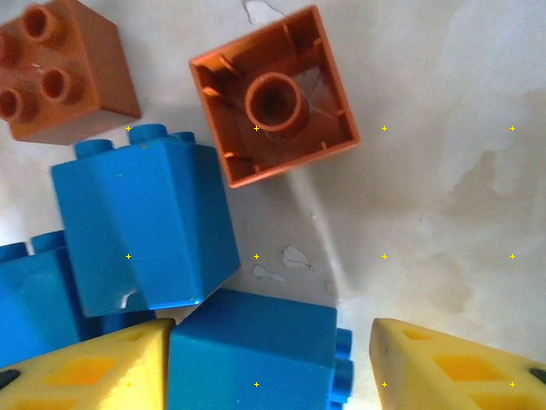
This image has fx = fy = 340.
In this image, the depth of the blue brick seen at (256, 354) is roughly 7.4 cm.
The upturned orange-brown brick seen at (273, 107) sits 8.8 cm from the camera.
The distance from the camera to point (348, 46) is 9.2 cm.
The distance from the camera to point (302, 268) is 10.2 cm.
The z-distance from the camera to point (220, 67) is 8.3 cm.
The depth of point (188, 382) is 7.8 cm.
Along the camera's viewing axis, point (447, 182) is 9.1 cm out.
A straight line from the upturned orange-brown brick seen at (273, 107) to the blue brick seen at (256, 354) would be 6.1 cm long.
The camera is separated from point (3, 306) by 8.7 cm.
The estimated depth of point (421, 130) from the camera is 9.1 cm.
